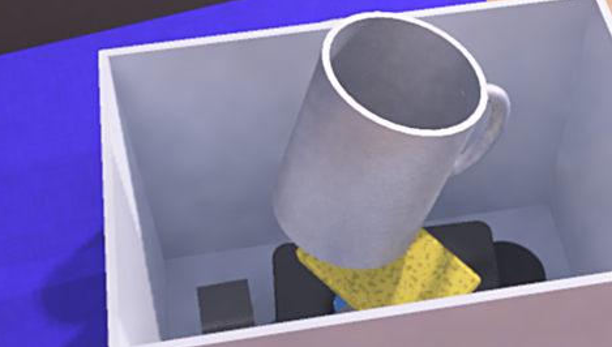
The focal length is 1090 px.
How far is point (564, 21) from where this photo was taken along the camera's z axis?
0.660 metres

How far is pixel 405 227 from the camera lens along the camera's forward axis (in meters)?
0.591

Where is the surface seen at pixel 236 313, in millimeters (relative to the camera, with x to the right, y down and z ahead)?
(-44, 90, 705)

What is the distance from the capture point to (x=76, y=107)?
0.901 m

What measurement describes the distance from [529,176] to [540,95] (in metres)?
0.090

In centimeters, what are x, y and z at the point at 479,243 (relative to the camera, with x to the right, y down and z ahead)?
(11.8, 4.8, 73.3)

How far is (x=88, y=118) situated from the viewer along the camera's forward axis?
89.4 cm

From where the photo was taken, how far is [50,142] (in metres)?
0.880

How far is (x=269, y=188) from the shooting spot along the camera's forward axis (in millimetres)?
753

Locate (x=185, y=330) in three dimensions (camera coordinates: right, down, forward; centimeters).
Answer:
(-8.4, 11.0, 76.7)

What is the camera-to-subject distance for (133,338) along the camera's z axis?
0.572 meters

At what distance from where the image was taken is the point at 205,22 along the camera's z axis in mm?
954

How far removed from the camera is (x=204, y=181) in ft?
2.417
